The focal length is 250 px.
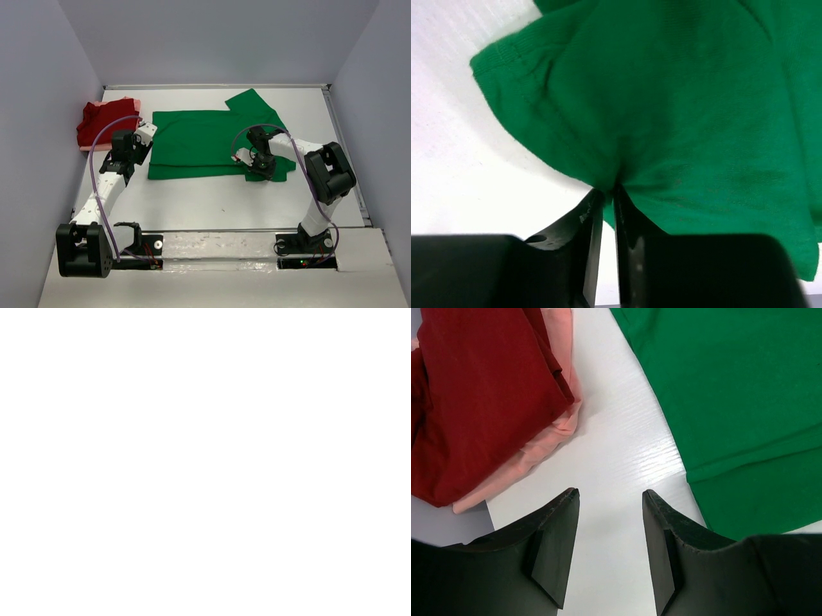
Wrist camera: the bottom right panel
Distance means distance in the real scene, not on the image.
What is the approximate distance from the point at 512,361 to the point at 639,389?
0.13m

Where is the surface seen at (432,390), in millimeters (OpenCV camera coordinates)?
(-241, -97, 321)

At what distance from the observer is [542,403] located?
0.744 ft

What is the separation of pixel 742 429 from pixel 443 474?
0.33 metres

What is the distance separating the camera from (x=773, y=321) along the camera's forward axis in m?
0.21

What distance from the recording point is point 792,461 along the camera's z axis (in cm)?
20.3

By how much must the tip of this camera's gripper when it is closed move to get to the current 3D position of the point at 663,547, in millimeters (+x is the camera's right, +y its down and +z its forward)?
(21, 11, -67)

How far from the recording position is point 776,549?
0.107ft

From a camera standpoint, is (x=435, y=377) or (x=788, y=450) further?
(x=435, y=377)

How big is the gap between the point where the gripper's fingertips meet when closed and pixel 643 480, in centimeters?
11.2

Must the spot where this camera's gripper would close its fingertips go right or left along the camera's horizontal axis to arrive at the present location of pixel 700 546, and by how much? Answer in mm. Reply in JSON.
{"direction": "right", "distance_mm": 27}

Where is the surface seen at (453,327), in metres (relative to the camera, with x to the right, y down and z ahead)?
(-0.175, -0.147, 0.264)

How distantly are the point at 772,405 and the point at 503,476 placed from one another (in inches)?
11.45

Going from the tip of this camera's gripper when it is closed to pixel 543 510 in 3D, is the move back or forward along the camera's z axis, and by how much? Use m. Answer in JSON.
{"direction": "back", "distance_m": 0.044}

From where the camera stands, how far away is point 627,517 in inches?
10.40

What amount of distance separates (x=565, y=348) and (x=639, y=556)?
243mm

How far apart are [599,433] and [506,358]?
0.12 m

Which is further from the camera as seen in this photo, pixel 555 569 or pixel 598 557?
pixel 598 557

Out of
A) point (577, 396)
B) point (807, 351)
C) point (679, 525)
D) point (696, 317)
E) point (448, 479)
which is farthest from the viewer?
point (448, 479)

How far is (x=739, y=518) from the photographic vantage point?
0.22 metres

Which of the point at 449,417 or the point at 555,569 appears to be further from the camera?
the point at 449,417

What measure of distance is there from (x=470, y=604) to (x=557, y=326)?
0.996 feet

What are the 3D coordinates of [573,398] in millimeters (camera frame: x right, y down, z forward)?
(-44, -66, 244)

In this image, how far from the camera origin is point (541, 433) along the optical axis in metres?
0.27

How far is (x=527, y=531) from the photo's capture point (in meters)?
0.08

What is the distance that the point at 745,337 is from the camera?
8.52 inches

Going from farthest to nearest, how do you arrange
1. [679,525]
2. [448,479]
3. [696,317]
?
[448,479] → [696,317] → [679,525]
